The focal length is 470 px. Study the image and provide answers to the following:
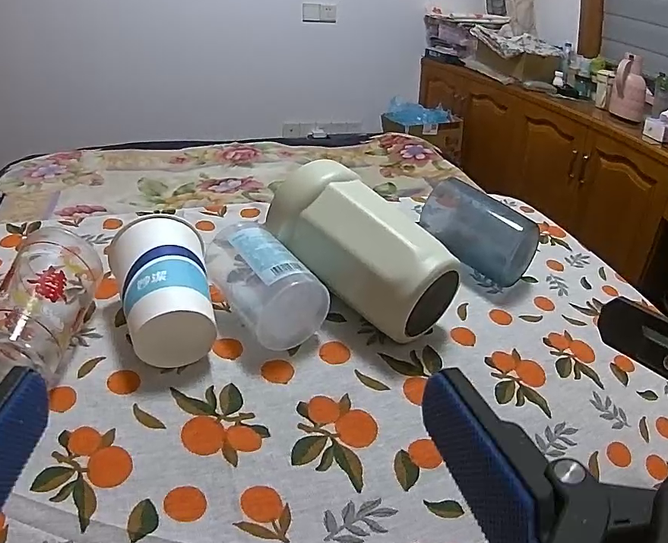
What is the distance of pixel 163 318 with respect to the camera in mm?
249

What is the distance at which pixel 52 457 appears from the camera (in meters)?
0.201

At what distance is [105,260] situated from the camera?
0.366m

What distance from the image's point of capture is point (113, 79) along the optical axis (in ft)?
6.028

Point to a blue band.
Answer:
[160, 293]

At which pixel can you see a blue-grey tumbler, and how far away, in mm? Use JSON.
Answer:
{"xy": [480, 230], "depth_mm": 393}

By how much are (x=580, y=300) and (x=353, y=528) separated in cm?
31.0

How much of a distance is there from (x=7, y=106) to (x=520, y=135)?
230.3 centimetres

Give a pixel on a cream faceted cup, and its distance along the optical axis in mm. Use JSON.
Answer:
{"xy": [365, 248], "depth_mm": 307}

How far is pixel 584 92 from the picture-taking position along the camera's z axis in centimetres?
173.6

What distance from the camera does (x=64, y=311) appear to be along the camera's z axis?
0.805 ft

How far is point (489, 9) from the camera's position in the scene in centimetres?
226.8

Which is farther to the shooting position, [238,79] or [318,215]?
[238,79]

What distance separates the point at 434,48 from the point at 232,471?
247.4 cm

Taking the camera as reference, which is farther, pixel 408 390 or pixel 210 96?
pixel 210 96

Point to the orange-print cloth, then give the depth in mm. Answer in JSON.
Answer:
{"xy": [241, 495], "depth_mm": 211}

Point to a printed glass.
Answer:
(36, 301)

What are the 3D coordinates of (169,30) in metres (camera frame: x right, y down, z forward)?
(-0.708, -1.100, 1.817)

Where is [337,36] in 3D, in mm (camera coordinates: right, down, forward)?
(59, -1163, 2126)

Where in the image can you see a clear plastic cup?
(267, 285)

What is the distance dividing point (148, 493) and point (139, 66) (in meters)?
2.110

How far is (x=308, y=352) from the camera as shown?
0.308 metres

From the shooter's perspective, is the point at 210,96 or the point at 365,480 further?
the point at 210,96
